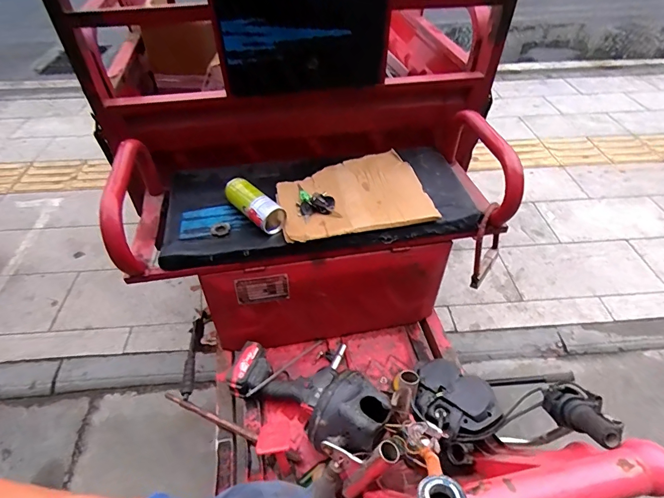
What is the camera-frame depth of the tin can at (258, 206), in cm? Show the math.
Edges: (227, 183), (282, 228)
Actual span across the view ≈ 15.8 cm
Span in the image = √((282 - 227)² + (228 - 183)²) = 71 px
Focal length ≈ 400 px
Distance from the camera = focal length × actual span / span in the image = 400 × 15.8 / 71 = 89.0 cm
